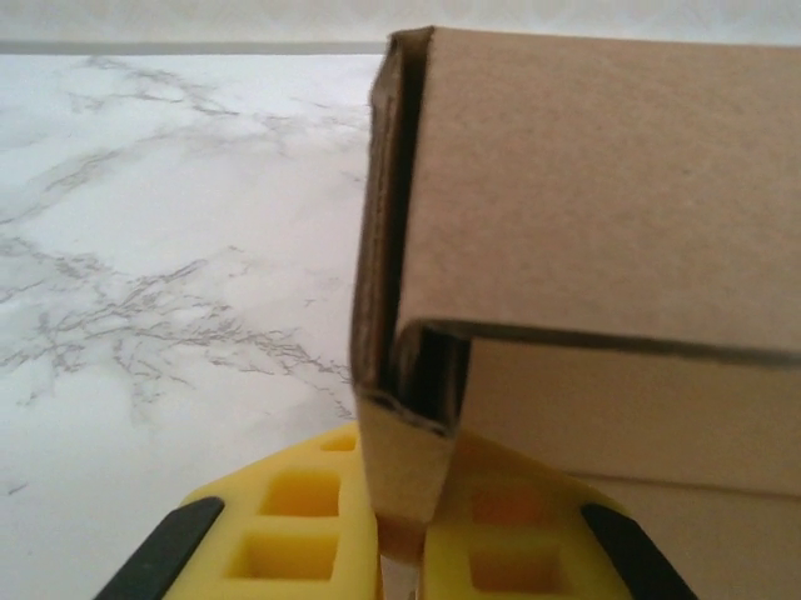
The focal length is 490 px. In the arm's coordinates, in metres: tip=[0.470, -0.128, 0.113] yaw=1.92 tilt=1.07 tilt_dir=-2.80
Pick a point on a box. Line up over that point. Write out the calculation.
Box: pixel (580, 278)
Spot straight below the gripper: (403, 450)
Gap right in the picture ~ 0.018 m
Gap up in the picture ~ 0.002 m
Picture right, in the arm's axes = (cos(yaw), sin(yaw)) = (cos(1.92), sin(1.92)) = (-0.342, 0.940)
Picture up, in the arm's axes = (-sin(yaw), cos(yaw)) = (-0.940, -0.342)
Move = gap right * picture right + gap up * picture up = 0.018 * (-0.342, 0.940) + 0.002 * (-0.940, -0.342) = (-0.008, 0.016) m
Target = tip + move = (0.470, -0.128) + (-0.008, 0.016) = (0.462, -0.112) m
Length of the move = sqrt((-0.008)**2 + 0.016**2) = 0.018 m
Lined up before moving (within 0.02 m)? 0.018 < 0.02, so yes
